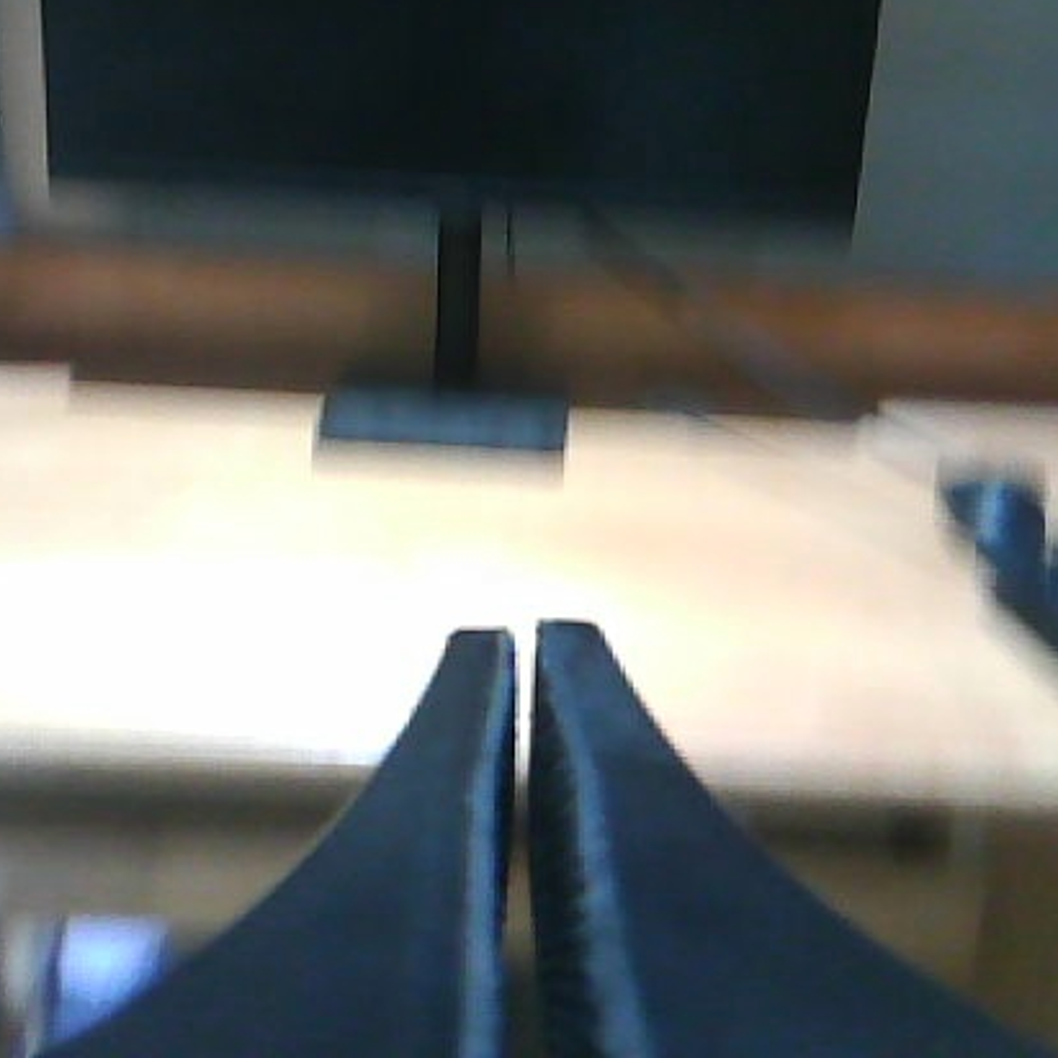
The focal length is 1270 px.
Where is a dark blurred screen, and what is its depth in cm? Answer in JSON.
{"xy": [446, 6], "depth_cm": 86.2}
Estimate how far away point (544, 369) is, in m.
1.061
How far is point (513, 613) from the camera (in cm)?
69.7
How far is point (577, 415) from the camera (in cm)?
100.9
